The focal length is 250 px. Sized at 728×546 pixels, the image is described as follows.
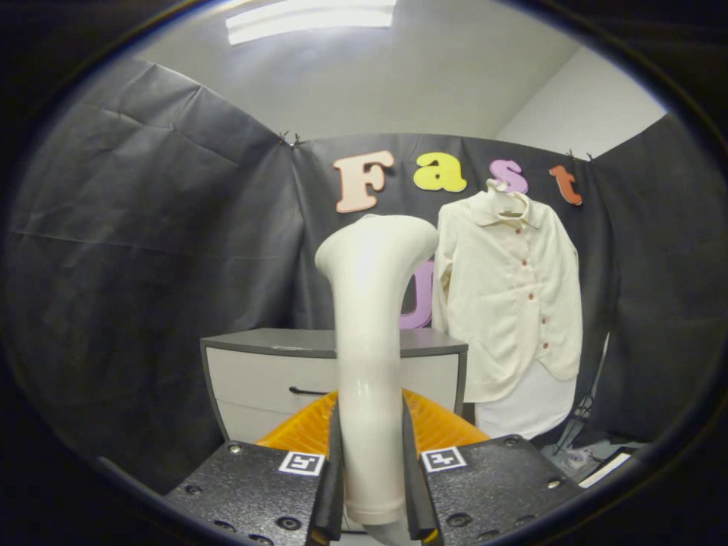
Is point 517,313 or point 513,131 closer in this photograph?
point 517,313

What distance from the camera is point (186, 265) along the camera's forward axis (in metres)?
0.550

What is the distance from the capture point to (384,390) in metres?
0.110

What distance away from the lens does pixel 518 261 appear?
1.812 ft

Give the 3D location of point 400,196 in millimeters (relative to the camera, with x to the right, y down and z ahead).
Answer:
(149, -370, 996)

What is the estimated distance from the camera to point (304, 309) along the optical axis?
2.943ft

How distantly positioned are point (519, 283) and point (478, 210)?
24.9 cm

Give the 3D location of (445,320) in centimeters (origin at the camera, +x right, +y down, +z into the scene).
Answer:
(19.3, 12.8, 55.7)

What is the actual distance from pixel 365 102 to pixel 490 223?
2.209 m

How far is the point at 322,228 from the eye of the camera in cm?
99.3

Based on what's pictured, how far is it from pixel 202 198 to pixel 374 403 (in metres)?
0.750

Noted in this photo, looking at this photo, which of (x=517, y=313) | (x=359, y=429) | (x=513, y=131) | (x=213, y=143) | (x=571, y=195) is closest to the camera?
(x=359, y=429)

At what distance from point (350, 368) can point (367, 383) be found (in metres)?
0.013

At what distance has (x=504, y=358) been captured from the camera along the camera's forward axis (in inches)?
18.90

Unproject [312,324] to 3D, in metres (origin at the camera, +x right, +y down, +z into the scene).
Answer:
(-0.194, 0.220, 0.891)

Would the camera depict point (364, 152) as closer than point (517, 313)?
No

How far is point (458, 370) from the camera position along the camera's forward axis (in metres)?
0.367

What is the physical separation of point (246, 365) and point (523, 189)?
133.0 cm

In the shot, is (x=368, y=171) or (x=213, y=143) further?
(x=368, y=171)

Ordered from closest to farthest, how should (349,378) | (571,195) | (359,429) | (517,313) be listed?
(359,429)
(349,378)
(517,313)
(571,195)

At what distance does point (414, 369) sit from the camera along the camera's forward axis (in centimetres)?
37.4

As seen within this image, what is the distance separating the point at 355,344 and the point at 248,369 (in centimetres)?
37.5

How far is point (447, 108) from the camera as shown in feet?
6.552
